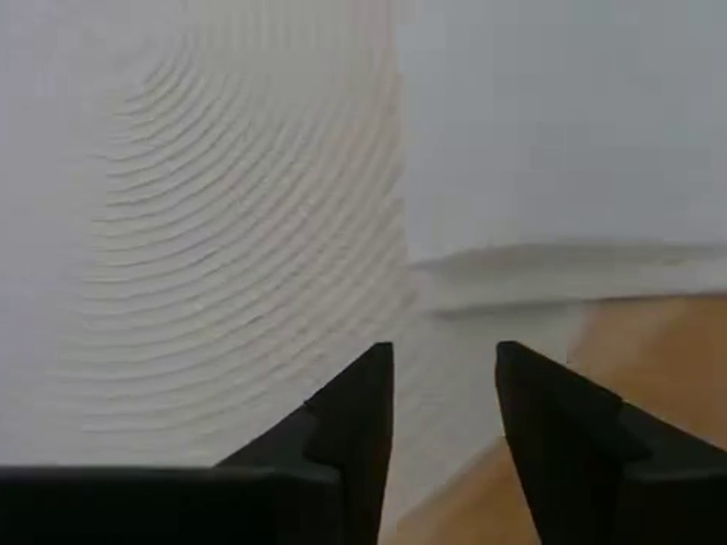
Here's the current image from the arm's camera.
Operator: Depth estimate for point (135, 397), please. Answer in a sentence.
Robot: The estimated depth of point (135, 397) from the camera is 17.6 centimetres.
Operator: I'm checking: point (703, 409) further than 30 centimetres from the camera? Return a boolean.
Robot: False
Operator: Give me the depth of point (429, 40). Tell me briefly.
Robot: Measured from the camera, point (429, 40) is 17.1 centimetres away.
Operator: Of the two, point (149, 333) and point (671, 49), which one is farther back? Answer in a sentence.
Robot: In terms of distance to the camera, between point (149, 333) and point (671, 49) the larger belongs to point (149, 333).
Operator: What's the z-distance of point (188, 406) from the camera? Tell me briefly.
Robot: The distance from the camera to point (188, 406) is 17.0 centimetres.
